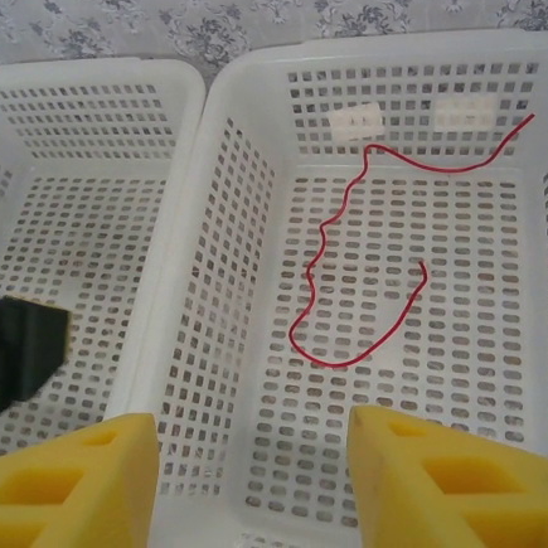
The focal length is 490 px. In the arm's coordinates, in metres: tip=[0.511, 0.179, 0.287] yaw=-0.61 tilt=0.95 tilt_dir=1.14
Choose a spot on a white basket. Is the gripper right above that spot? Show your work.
White basket: at (519, 349)
Where the gripper would land: (350, 481)
Offset right in the image ≈ 0.120 m
Offset up in the image ≈ 0.076 m
Image right, in the arm's axes = (cos(yaw), sin(yaw)) = (cos(-0.61), sin(-0.61)) = (0.820, -0.573)
Image up, in the arm's axes = (-sin(yaw), cos(yaw)) = (0.573, 0.820)
Move = offset right × image right + offset up × image up = 0.120 × (0.820, -0.573) + 0.076 × (0.573, 0.820) = (0.142, -0.006) m
Goal = tip + move = (0.511, 0.179) + (0.142, -0.006) = (0.653, 0.173) m
Length of the move = √(0.142² + (-0.006)²) = 0.142 m
Lined up (within 0.02 m)? 0.142 ≥ 0.02, so no
